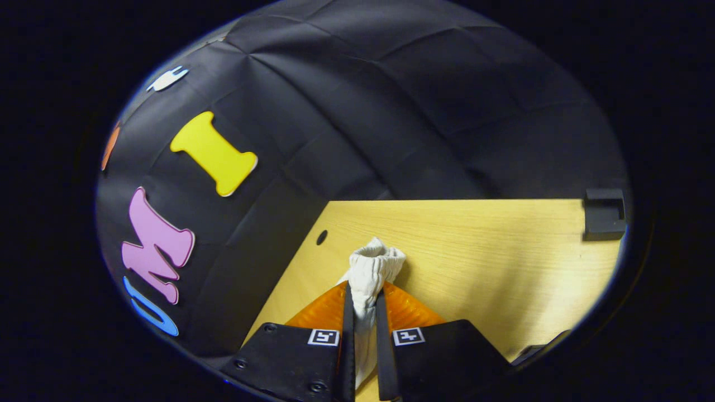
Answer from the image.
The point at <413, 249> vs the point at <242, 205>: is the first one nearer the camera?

Yep

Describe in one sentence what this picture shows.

A gripper with black and orange fingers holds a white cloth item over a light wood-look table, with a dark covering and colourful cut-out letters behind it.

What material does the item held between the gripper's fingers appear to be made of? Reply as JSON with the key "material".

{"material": "fabric"}

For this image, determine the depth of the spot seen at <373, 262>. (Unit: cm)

12.8

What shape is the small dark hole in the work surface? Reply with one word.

oval

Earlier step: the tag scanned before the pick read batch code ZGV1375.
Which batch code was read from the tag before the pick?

The batch code read from the tag was ZGV1375.

